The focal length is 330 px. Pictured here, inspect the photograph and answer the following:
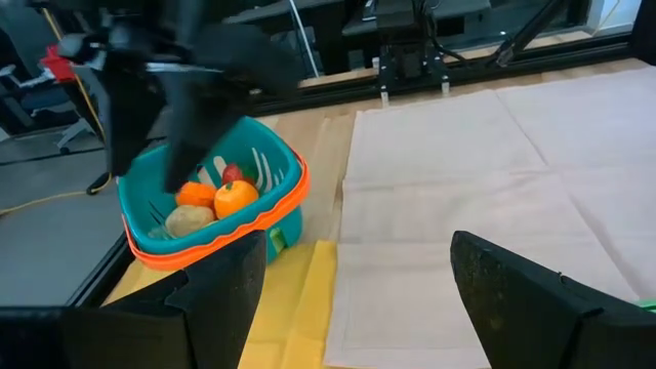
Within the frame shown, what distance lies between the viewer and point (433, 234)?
1.076 ft

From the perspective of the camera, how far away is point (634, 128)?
0.39 m

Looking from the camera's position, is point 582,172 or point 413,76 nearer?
point 582,172

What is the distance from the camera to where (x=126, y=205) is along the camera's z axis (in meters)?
0.30

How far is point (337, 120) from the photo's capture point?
0.58 meters

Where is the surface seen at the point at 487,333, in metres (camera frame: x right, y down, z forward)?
(0.040, 0.037, 0.085)

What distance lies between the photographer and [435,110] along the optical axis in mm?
530

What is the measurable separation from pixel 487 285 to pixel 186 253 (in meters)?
0.24

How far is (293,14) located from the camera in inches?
33.44

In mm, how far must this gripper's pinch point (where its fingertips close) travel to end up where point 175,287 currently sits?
59

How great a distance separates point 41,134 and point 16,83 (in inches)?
31.62

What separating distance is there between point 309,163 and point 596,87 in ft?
1.42

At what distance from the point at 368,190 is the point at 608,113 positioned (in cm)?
32.7

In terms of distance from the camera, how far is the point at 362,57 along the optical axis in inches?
35.96

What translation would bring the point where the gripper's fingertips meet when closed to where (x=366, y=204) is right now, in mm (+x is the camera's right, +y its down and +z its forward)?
(31, 0, 276)

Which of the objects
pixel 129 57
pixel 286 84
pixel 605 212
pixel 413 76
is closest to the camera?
pixel 286 84

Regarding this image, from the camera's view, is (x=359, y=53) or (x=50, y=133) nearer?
(x=359, y=53)

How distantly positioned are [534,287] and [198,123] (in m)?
0.20

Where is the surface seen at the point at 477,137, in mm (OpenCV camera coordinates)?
(196, -67, 444)

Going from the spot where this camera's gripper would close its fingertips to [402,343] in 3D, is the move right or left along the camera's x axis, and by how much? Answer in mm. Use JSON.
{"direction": "right", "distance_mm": 43}

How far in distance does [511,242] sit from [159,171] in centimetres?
40.6

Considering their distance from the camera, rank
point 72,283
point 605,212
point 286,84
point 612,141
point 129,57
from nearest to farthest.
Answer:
point 286,84, point 129,57, point 605,212, point 612,141, point 72,283

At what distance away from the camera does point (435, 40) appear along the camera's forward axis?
56.2 cm

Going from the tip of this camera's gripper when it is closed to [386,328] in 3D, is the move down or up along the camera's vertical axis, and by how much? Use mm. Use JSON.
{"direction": "down", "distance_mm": 92}

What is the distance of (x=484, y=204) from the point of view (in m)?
0.34

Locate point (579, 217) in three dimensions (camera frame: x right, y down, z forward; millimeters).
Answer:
(230, 27, 304)

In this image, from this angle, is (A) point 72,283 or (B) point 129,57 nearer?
(B) point 129,57
